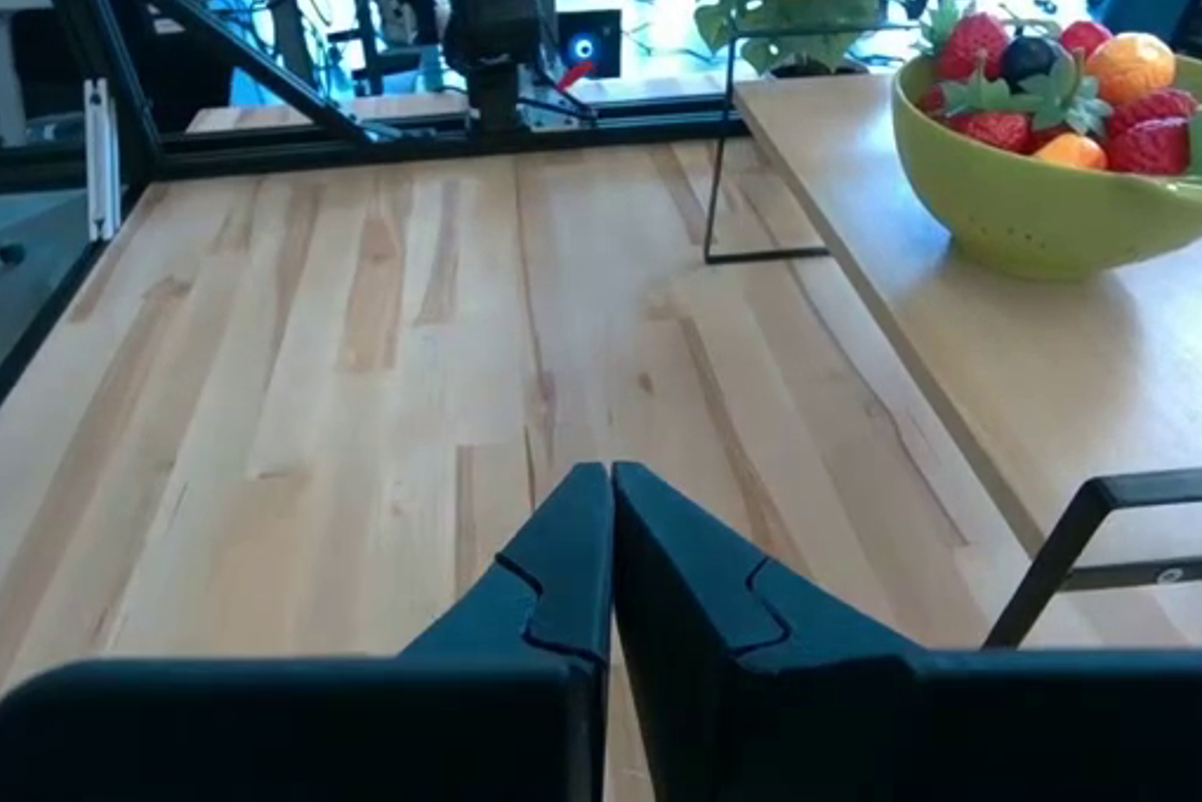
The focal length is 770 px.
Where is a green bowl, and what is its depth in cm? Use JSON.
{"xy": [1054, 222], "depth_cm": 28.6}
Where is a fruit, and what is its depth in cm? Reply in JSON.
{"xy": [1132, 67], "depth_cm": 28.9}
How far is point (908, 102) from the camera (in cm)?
31.6
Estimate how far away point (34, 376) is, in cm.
54.6
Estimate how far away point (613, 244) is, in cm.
64.9
